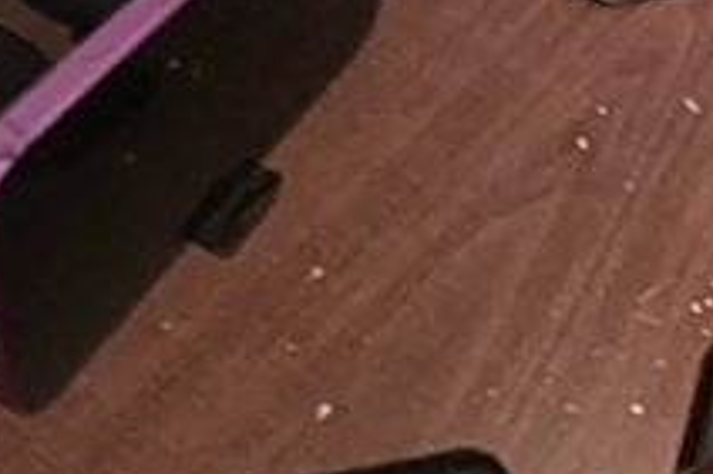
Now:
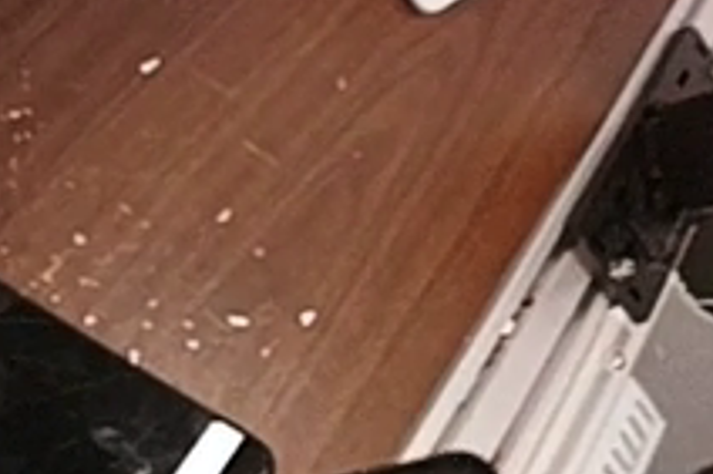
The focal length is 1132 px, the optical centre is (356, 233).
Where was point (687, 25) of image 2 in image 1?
out of view
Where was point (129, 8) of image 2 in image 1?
out of view
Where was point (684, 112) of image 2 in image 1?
out of view
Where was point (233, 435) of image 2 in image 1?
out of view
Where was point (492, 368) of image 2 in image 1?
out of view
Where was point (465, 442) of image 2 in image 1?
out of view
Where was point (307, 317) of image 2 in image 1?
out of view
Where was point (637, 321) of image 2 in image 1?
out of view
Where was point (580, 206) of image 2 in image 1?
out of view
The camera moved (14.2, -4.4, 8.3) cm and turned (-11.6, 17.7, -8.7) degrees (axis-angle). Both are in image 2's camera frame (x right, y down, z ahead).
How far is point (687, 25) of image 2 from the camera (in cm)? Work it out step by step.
In image 1: out of view, so can't triangulate
Depth ~ 66.5 cm
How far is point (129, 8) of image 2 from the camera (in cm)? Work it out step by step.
In image 1: out of view, so can't triangulate
Depth ~ 42.6 cm
